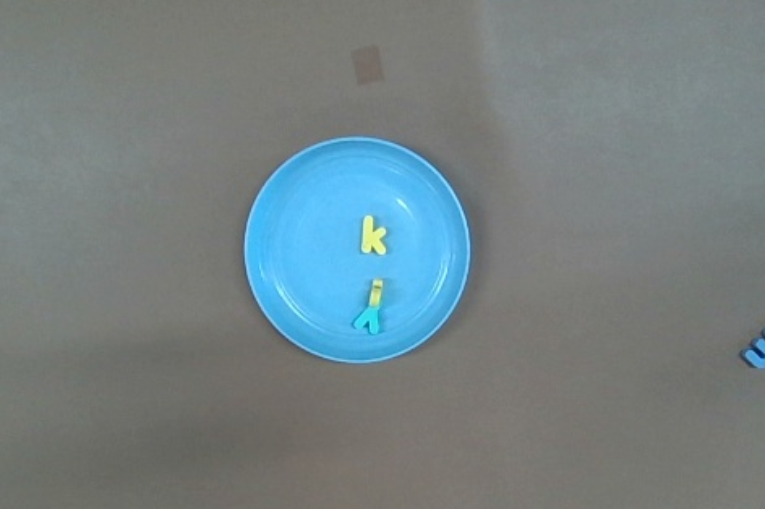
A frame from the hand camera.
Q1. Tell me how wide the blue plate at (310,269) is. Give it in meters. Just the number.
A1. 0.197

